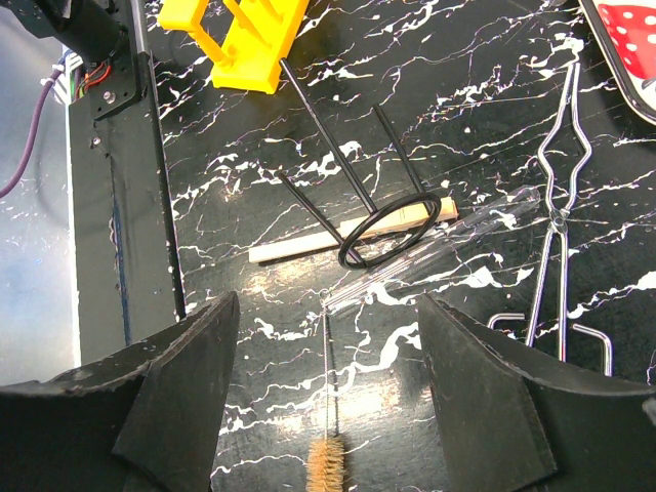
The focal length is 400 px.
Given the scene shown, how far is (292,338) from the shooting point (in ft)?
1.084

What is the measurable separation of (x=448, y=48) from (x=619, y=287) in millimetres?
236

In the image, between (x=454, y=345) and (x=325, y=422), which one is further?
(x=325, y=422)

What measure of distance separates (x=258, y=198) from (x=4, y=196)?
375mm

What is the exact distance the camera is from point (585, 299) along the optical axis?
0.875 ft

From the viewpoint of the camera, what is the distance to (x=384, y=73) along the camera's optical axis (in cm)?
36.4

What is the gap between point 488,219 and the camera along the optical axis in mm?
301

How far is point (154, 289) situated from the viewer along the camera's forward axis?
1.275 feet

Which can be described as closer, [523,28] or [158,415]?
[158,415]

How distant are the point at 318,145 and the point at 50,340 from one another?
1.134 ft

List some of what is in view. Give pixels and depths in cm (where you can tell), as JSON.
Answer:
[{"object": "wooden stick", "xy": [308, 244], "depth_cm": 33.7}, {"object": "black wire ring stand", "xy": [396, 220]}, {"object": "tan-bristled brush", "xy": [331, 456], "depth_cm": 28.3}]

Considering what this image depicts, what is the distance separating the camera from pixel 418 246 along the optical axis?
0.313 metres

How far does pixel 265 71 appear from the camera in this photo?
1.291 feet

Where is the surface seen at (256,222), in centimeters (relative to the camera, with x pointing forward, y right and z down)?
(37.0, -6.9, -2.5)

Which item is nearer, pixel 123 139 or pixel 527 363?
pixel 527 363

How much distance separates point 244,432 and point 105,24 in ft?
1.562

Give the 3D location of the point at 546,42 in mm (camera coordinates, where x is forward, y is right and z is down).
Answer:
(320, 173, -168)

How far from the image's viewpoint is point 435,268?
306 mm
